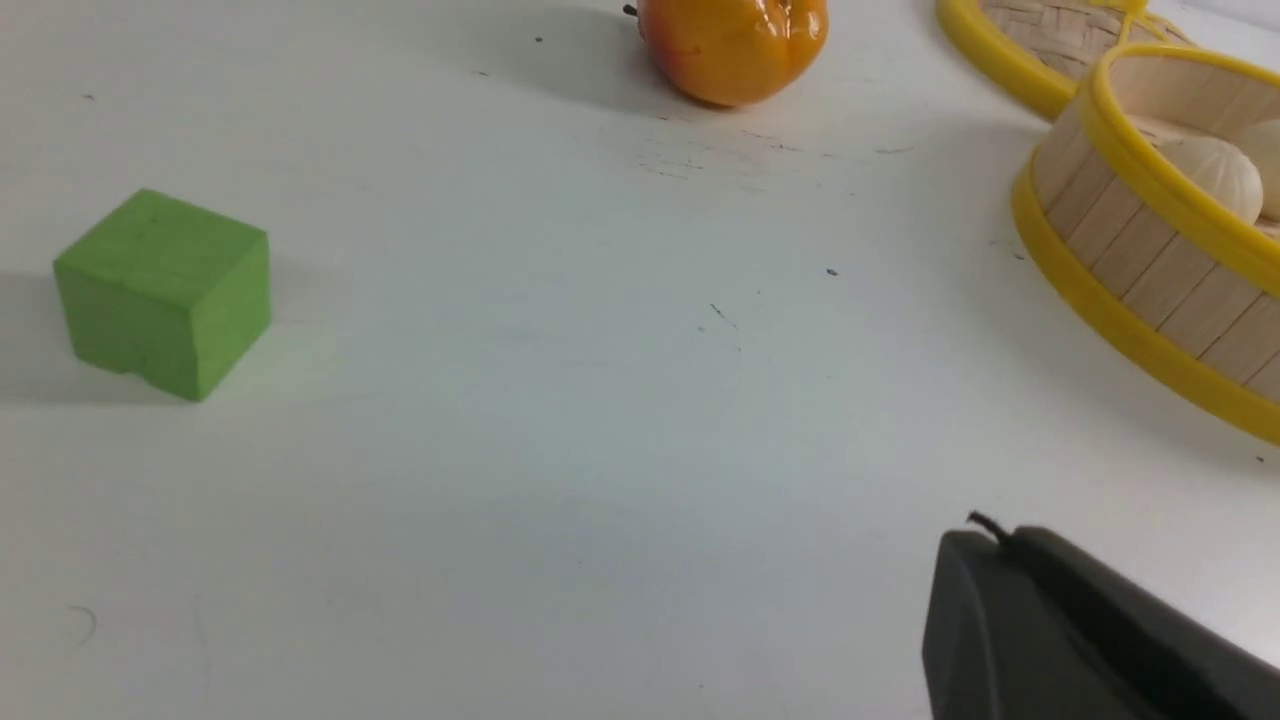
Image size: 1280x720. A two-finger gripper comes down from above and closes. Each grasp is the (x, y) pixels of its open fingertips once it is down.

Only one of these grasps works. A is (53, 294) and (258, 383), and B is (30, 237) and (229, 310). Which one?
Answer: A

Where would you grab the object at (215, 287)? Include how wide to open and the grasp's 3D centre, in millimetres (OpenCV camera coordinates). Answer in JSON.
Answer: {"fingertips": [[18, 275], [306, 390]], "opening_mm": 81, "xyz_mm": [-126, -10, 236]}

